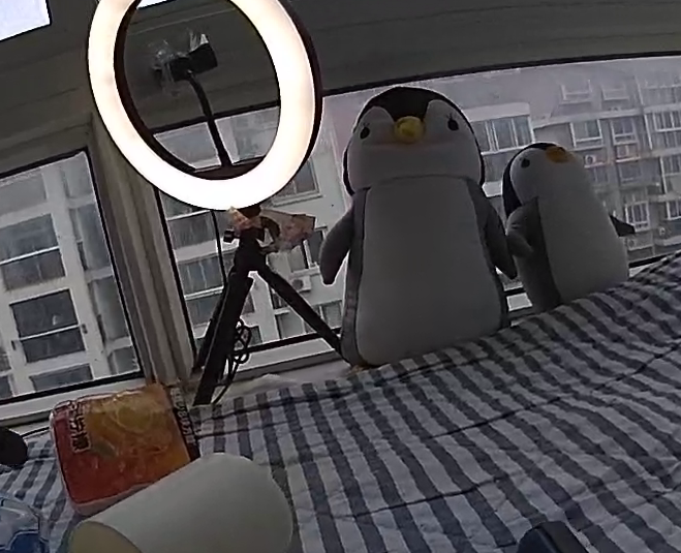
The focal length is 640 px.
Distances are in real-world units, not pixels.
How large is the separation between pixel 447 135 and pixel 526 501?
41.2cm

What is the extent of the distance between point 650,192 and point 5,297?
88.5 cm

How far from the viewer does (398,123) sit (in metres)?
0.64

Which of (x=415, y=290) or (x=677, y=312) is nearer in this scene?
(x=677, y=312)

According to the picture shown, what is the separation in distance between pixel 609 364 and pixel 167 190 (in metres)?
0.45

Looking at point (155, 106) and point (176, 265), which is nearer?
point (155, 106)

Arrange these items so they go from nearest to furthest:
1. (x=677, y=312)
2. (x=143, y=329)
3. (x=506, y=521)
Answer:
(x=506, y=521)
(x=677, y=312)
(x=143, y=329)

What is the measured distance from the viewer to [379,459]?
0.42m

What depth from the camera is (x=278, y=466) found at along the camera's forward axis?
1.453 feet

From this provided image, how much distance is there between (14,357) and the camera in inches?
29.09

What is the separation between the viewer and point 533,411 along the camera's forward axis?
0.45 m

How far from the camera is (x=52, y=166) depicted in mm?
713

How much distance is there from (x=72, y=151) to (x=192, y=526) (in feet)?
1.84

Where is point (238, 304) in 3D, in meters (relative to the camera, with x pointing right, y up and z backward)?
(-0.100, -0.027, -0.621)

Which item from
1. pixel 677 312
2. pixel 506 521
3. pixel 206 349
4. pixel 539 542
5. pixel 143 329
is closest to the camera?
pixel 539 542

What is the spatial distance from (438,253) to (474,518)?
13.77 inches

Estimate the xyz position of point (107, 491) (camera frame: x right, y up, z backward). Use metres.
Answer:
(-0.152, -0.142, -0.384)

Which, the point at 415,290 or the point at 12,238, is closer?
the point at 415,290

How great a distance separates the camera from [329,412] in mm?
531

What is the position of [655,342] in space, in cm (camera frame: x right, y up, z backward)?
(28.0, -5.1, -51.3)

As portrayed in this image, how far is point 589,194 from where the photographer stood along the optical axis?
2.266 ft

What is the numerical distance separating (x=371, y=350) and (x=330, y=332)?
6.1 centimetres

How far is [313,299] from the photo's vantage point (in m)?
0.71
